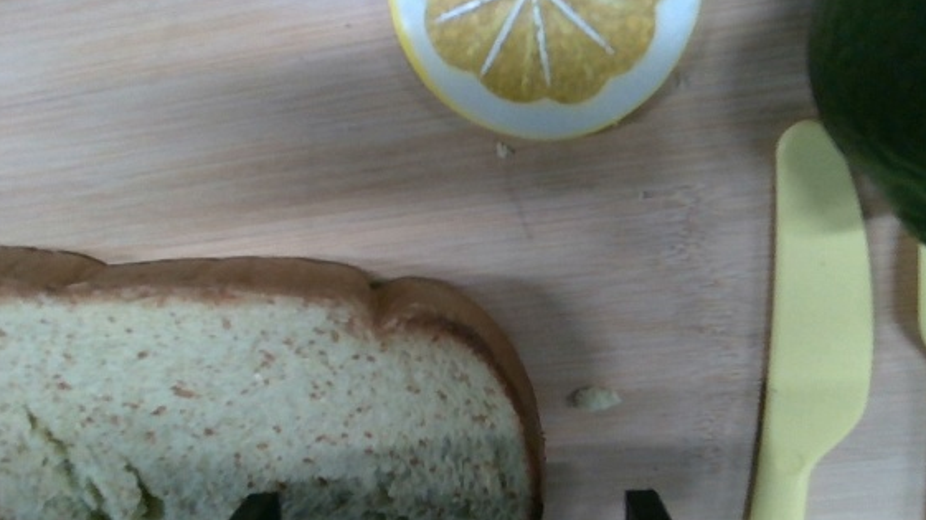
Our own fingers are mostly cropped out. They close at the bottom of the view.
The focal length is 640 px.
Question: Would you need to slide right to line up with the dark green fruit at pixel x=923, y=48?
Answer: yes

